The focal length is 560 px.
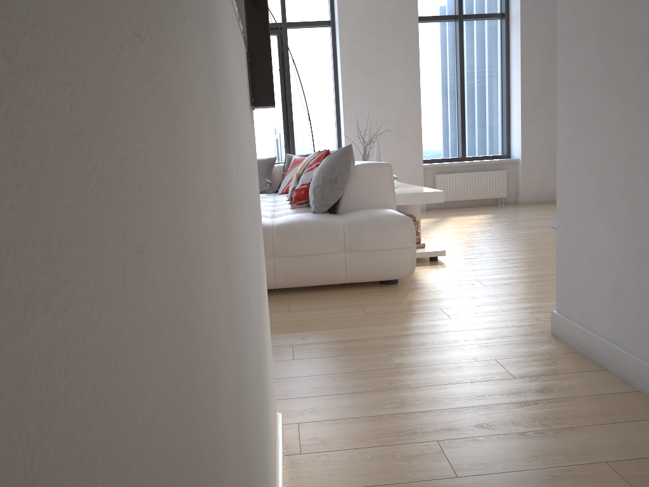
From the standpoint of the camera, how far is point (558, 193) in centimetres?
224

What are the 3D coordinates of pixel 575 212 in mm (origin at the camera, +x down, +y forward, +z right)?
(-116, 2115, 946)

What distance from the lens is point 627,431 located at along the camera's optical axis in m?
1.53

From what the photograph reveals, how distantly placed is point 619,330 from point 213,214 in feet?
6.01

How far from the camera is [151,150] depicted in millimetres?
242

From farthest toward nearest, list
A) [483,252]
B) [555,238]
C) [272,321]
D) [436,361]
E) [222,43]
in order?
1. [555,238]
2. [483,252]
3. [272,321]
4. [436,361]
5. [222,43]

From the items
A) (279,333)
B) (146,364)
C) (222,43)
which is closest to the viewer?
(146,364)

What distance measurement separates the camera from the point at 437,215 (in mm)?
6786

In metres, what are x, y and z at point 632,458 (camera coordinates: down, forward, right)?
(0.54, 1.40, 0.77)

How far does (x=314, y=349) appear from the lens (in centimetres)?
233

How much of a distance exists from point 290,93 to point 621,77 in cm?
586

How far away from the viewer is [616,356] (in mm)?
1888

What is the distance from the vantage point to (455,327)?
8.22 ft

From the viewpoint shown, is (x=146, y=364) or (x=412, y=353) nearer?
(x=146, y=364)

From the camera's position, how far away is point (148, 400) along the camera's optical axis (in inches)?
8.2

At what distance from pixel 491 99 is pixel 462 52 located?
0.76 metres

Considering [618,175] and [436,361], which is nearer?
[618,175]

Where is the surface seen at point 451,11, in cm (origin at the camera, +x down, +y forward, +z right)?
(-307, 743, 168)

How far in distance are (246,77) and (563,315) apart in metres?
1.68

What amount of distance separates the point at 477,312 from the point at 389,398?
1038 millimetres

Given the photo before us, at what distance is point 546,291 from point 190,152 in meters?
2.97

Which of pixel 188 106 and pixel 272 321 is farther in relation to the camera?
pixel 272 321

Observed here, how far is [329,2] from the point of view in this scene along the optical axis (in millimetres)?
7222
